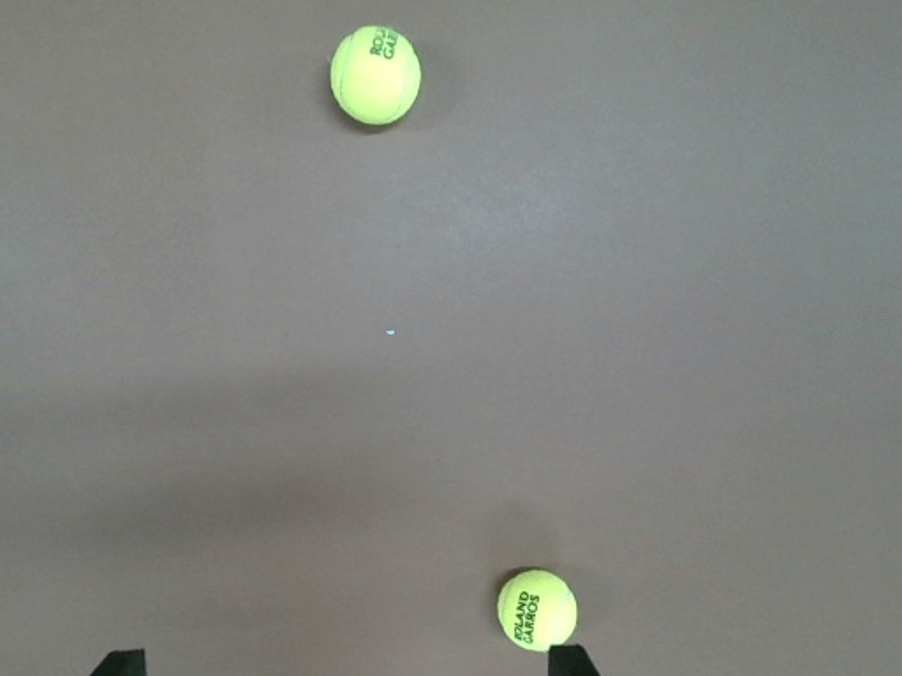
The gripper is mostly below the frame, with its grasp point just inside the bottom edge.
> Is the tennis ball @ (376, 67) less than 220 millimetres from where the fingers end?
no
